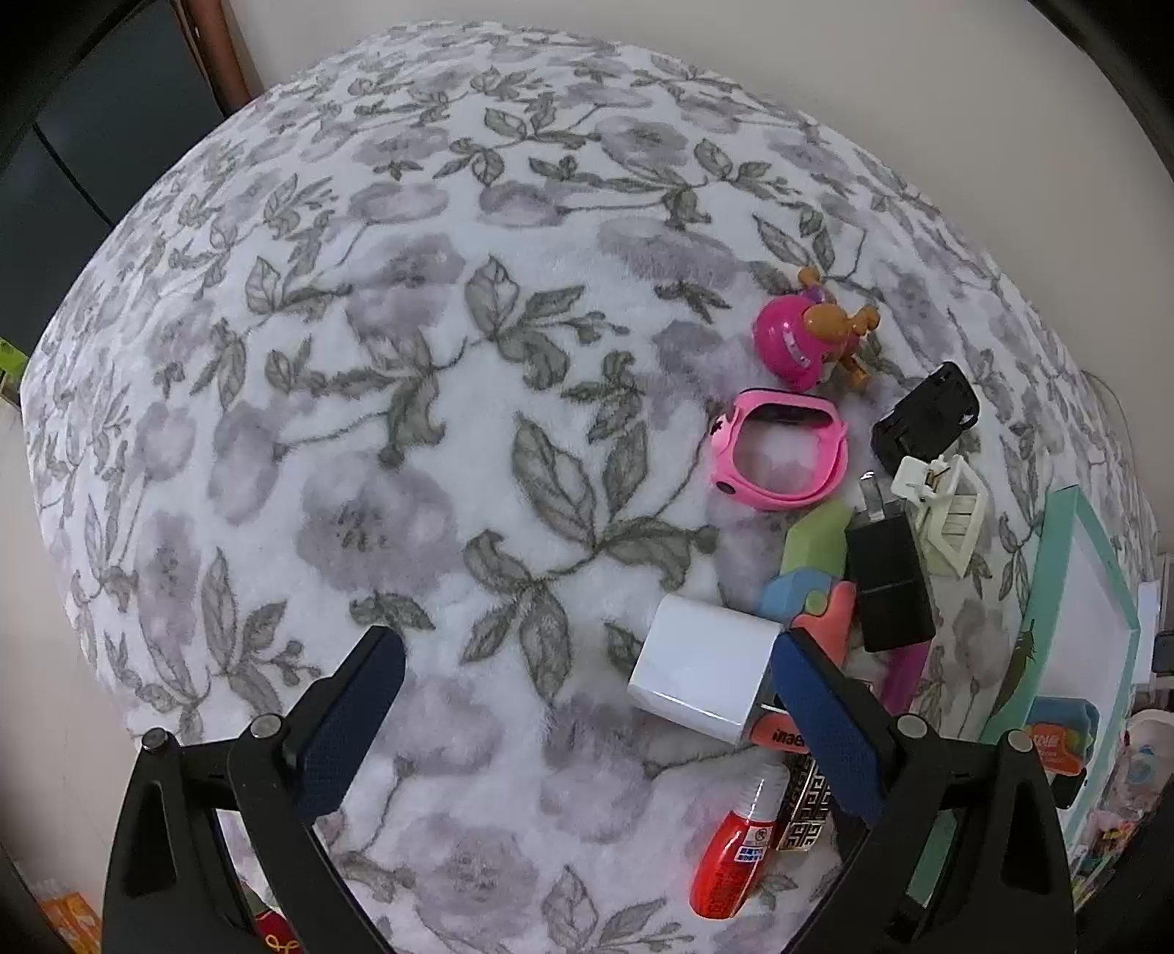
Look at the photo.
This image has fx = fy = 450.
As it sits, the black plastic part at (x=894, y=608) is 4.3 cm tall.
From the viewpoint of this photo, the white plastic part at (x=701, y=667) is 13.3 cm away.
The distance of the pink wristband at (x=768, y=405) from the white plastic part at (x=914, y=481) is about 7.8 cm.
